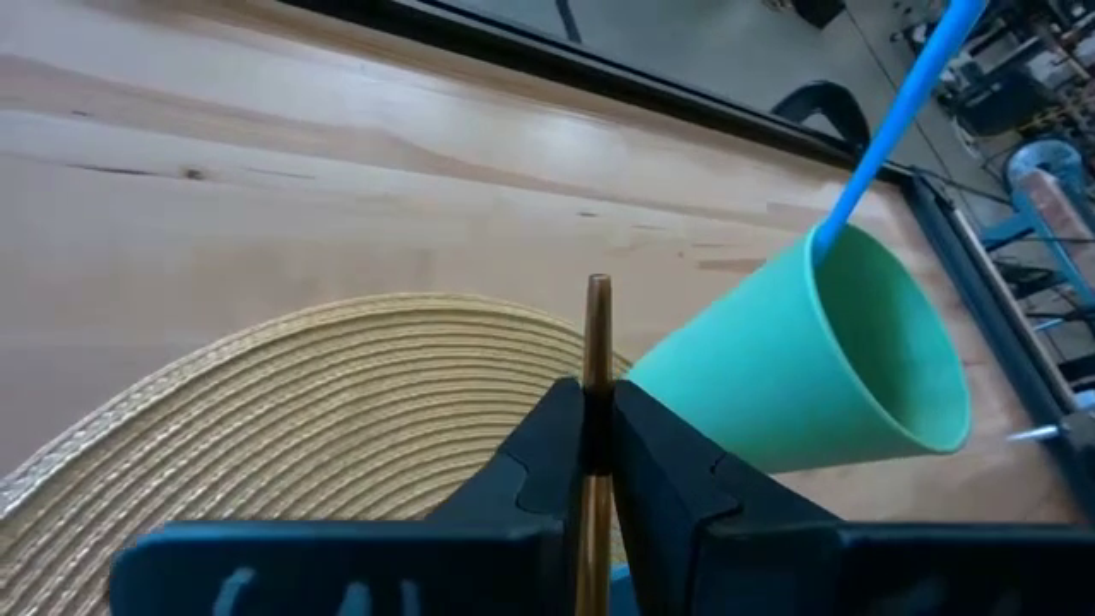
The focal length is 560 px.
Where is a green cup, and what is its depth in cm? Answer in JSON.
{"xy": [808, 370], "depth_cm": 17.2}
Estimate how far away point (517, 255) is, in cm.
29.5
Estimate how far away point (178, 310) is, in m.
0.194
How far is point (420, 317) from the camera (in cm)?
24.3
